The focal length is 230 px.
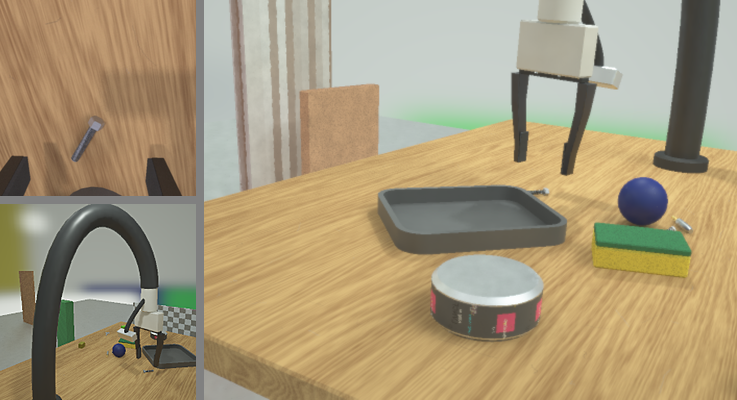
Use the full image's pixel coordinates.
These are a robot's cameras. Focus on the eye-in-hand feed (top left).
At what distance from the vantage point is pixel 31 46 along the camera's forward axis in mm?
145

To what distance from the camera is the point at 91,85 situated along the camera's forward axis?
0.15m

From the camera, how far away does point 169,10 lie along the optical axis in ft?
0.43

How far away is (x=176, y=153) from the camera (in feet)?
0.55

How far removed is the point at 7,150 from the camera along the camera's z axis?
176 mm

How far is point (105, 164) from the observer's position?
0.577 feet

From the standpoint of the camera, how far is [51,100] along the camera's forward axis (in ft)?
0.52

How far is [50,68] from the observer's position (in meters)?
0.15

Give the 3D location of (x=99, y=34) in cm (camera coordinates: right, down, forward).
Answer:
(0.1, -4.0, 13.9)

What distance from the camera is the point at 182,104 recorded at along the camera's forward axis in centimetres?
15.3

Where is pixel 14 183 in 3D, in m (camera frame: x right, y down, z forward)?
(-0.039, 0.040, 0.109)
